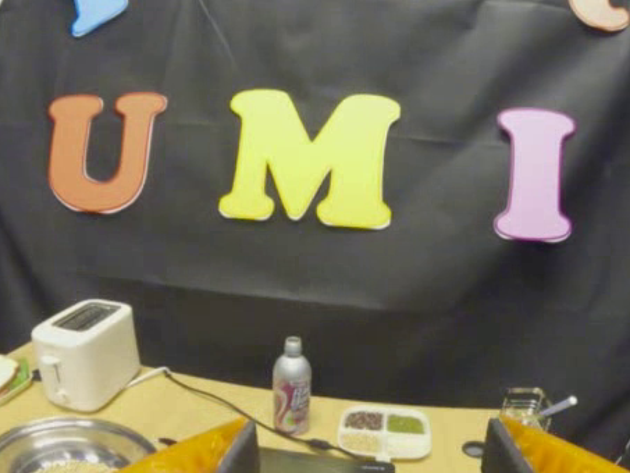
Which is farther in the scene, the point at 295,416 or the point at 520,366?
the point at 520,366

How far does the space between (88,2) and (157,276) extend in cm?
84.5

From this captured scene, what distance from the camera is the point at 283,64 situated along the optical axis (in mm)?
902

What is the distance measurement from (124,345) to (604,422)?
3.634 feet

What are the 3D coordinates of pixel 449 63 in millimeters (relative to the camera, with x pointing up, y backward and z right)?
(418, -850, 273)

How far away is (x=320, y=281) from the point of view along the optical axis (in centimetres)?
90.8

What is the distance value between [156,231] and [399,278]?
0.530m

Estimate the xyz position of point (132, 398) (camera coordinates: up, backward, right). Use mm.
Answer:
(-341, -755, -357)

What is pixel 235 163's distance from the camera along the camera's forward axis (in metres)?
0.919

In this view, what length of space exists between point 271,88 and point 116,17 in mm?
487

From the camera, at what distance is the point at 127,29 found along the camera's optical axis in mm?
908

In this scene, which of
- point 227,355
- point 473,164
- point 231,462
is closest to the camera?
point 231,462

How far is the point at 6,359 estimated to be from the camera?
2.335 feet

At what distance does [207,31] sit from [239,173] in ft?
1.289

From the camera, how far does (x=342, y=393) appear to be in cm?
92.5

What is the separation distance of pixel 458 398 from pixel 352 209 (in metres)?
0.518

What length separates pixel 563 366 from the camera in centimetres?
83.2

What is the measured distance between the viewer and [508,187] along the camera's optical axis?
82.6 centimetres

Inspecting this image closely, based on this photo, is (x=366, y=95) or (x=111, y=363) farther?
(x=366, y=95)

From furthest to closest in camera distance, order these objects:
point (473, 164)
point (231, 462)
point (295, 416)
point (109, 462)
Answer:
point (473, 164)
point (295, 416)
point (109, 462)
point (231, 462)

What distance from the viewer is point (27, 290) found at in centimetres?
99.5

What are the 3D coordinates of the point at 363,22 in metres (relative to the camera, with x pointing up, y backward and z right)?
(0.530, -0.874, 0.092)
